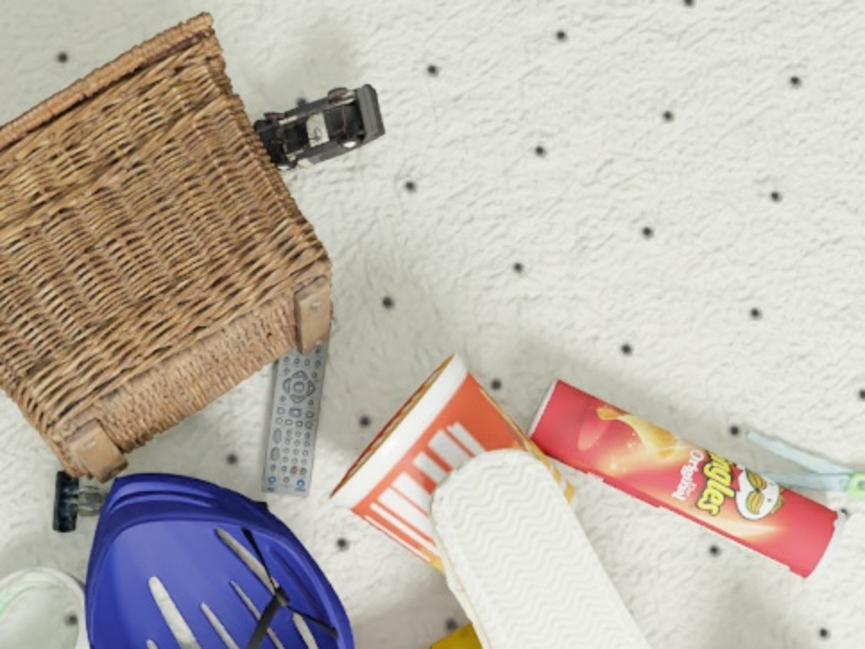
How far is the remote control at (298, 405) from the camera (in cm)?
111.0
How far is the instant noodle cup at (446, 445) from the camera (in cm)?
106.2
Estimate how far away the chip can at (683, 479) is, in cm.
109.7
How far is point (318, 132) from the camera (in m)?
1.089
